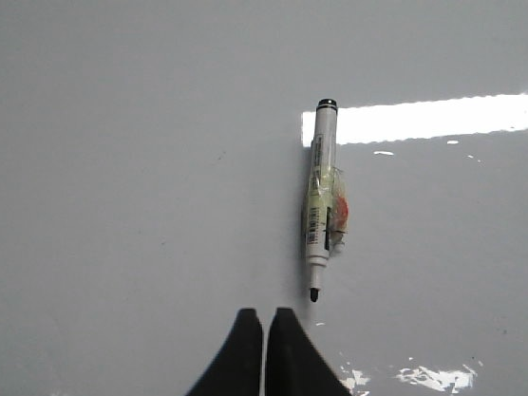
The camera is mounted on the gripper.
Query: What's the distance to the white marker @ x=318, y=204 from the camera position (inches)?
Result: ~11.5 inches
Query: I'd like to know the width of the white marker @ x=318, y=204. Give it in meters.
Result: ~0.016 meters
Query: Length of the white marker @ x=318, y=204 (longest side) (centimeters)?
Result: ~13.2 centimeters
